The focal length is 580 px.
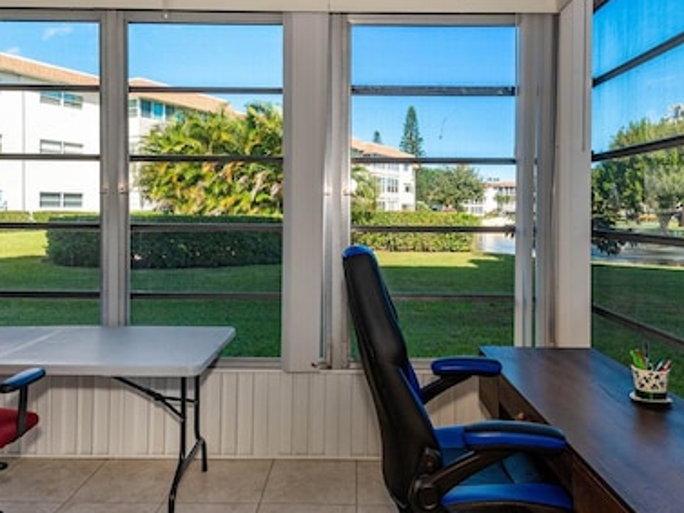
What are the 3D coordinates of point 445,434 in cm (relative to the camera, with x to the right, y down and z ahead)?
(40, 67, 228)

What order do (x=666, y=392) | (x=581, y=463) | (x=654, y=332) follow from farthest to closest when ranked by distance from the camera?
(x=654, y=332) → (x=666, y=392) → (x=581, y=463)

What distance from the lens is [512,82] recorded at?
3435mm

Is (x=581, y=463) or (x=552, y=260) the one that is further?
(x=552, y=260)

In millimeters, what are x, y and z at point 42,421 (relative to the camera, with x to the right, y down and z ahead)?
(-1747, 954, 3537)

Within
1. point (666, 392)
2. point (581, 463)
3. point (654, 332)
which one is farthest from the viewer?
point (654, 332)

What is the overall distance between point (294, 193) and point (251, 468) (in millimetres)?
1585

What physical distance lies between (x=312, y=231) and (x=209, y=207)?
0.69 meters

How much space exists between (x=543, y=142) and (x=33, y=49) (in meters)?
3.13

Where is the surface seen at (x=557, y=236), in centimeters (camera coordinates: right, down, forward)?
(126, -12, 337)

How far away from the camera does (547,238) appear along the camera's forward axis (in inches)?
134

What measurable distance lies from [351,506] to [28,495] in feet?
5.43

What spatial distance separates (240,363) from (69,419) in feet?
3.39

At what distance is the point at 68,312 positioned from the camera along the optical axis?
3.66 meters

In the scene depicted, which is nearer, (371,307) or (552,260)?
(371,307)

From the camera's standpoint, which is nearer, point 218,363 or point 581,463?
point 581,463

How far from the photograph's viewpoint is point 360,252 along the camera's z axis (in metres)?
1.83

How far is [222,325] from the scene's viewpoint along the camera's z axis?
367cm

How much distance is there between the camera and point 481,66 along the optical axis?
345 cm

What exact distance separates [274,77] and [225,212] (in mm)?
889

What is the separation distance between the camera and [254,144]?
3.56 m

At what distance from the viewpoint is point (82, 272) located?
3.63 metres

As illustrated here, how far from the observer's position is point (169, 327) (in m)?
3.45
